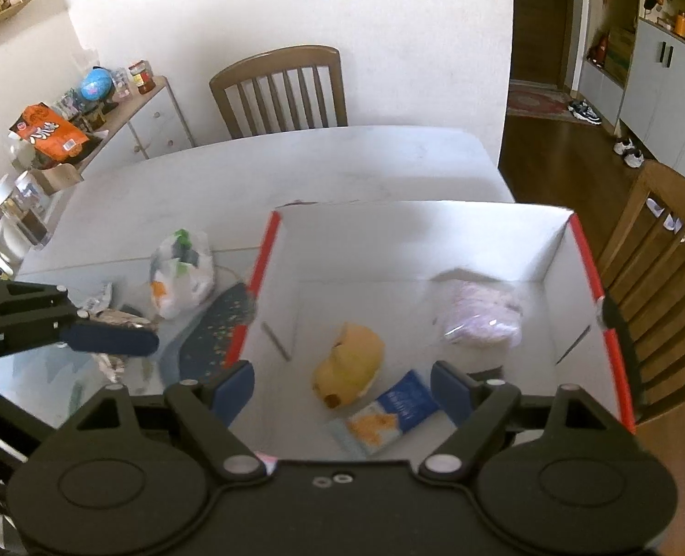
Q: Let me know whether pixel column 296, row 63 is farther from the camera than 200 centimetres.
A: No.
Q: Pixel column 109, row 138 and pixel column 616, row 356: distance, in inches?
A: Roughly 48.3 inches.
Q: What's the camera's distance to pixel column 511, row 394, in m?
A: Roughly 0.082 metres.
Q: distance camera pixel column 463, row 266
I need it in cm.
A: Roughly 33.5 centimetres.
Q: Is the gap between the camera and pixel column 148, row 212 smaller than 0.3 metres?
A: No.
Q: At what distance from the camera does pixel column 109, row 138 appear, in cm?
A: Roughly 81.7 centimetres.
